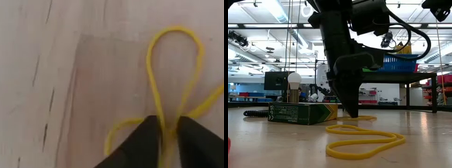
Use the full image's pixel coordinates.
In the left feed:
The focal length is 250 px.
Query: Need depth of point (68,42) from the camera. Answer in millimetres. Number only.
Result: 108
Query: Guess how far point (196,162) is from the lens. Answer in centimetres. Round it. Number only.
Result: 7
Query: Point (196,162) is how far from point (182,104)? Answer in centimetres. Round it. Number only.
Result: 3
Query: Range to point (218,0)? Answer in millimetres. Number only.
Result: 99
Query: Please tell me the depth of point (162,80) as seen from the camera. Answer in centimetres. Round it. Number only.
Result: 10
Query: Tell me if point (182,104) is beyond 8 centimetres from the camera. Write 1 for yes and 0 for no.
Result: 1
